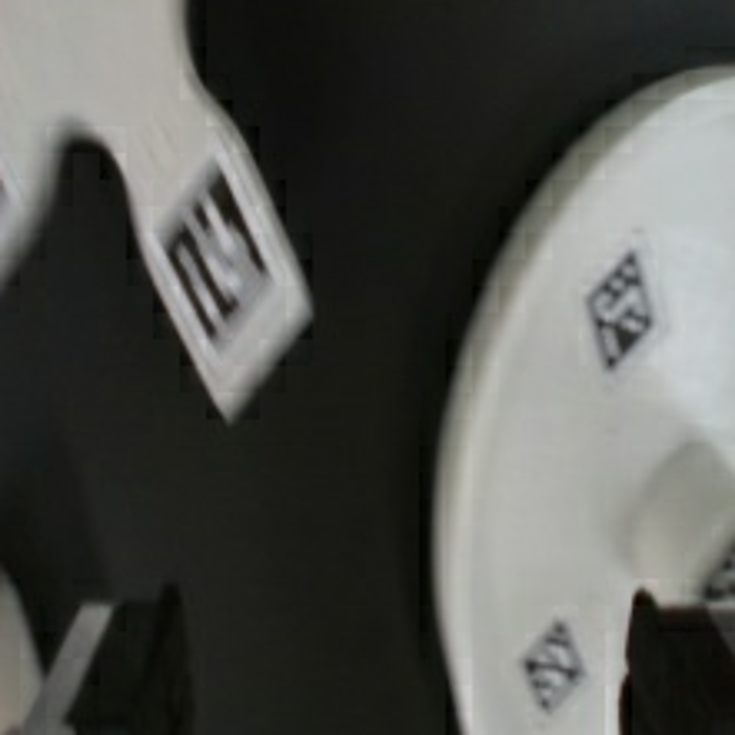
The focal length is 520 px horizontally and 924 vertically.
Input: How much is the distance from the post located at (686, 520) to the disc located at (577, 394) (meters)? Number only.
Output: 0.046
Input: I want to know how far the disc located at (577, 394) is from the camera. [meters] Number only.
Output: 0.196
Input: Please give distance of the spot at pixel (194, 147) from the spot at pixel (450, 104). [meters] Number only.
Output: 0.085
